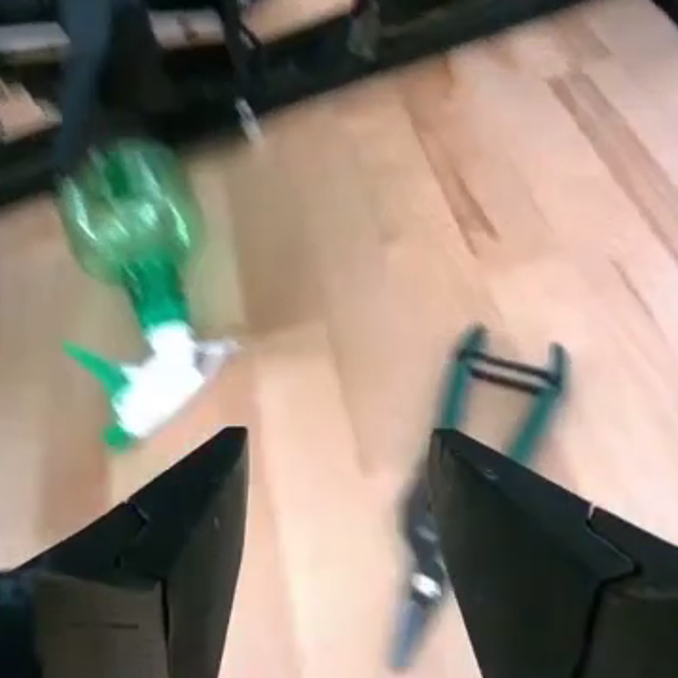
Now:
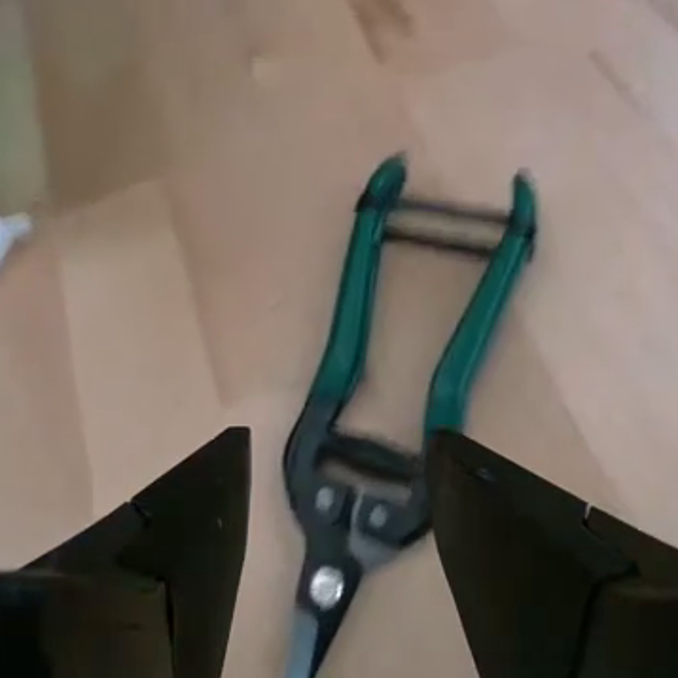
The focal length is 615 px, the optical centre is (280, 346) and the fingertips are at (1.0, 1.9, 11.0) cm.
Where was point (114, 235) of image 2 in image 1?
[293, 358]
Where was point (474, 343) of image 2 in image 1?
[525, 450]
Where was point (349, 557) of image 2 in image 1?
[436, 566]
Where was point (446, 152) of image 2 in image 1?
[515, 322]
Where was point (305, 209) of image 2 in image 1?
[420, 352]
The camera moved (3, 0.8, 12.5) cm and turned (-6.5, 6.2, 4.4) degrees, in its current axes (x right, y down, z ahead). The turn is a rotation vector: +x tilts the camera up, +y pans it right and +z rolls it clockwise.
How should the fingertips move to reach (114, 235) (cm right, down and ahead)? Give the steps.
Match in image 1: (293, 358)
Lens distortion: small
With the camera's turn undone = (293, 358) rotated by (6.5, -6.2, -4.4) degrees = (224, 290)
Shift in x = 224 - 114 = 110 px
Pixels from centre = 224 - 280 = -56 px
Depth = (focal length * move right - pixels from centre * move ahead) / shift = (615 * 3 - (-56) * 12.5) / 110 = (1845 - (-700)) / 110 = 2545 / 110 = 23.1 cm
Right of the camera = (x - centre x) * depth / focal length = (114 - 280) * 23.1 / 615 = -6.2 cm
Down from the camera = (y - centre y) * depth / focal length = (235 - 346) * 23.1 / 615 = -4.2 cm
From the fingertips = (right, down, depth) - fingertips = (-6.2, -4.2, 23.1) - (1.0, 1.9, 11.0) = (-7.2, -6.1, 12.1) cm
Between the fingers? no
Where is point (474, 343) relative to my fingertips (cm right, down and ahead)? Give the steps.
Match in image 1: (525, 450)
Lens distortion: small, but the parallax is too slight for a reliable depth
Estimated depth ≈ 17.2 cm
Right of the camera = (x - centre x) * depth / focal length = (474 - 280) * 17.2 / 615 = 5.4 cm
Down from the camera = (y - centre y) * depth / focal length = (343 - 346) * 17.2 / 615 = -0.1 cm
From the fingertips = (right, down, depth) - fingertips = (5.4, -0.1, 17.2) - (1.0, 1.9, 11.0) = (4.4, -2.0, 6.2) cm
Between the fingers? no
